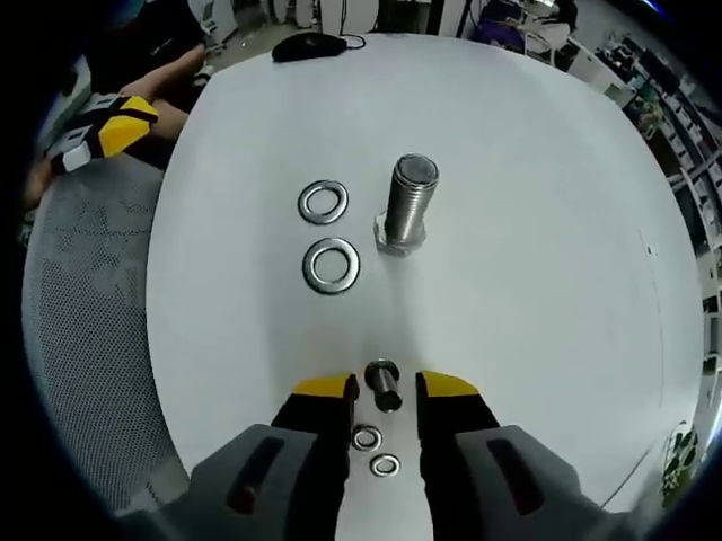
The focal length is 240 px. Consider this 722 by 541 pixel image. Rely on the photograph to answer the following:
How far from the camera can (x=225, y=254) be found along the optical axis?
0.485 feet

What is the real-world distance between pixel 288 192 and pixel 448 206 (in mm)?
118

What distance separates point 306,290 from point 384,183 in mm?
93

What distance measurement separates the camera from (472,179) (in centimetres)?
17.0

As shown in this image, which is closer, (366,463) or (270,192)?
(366,463)

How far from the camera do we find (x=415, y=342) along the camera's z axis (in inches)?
5.35

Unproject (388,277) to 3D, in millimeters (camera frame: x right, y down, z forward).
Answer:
(7, 6, 146)

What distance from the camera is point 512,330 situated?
13.8cm

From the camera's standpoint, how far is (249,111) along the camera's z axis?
0.20 m

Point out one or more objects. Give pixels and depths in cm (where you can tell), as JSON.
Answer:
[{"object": "silver threaded stud", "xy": [406, 214], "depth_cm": 11.2}, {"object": "plain white desk", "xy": [542, 293], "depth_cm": 14.6}, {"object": "small dull-silver bolt", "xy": [385, 384]}]

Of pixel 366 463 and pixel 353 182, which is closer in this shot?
pixel 366 463

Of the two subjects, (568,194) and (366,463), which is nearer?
(366,463)

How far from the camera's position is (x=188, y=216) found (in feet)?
0.51

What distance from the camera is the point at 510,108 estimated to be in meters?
0.21

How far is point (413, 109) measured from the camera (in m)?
0.19

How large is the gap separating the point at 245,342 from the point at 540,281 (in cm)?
21.2

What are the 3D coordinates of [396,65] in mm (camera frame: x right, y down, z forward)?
(25, -261, 223)

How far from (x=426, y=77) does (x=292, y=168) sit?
0.676ft
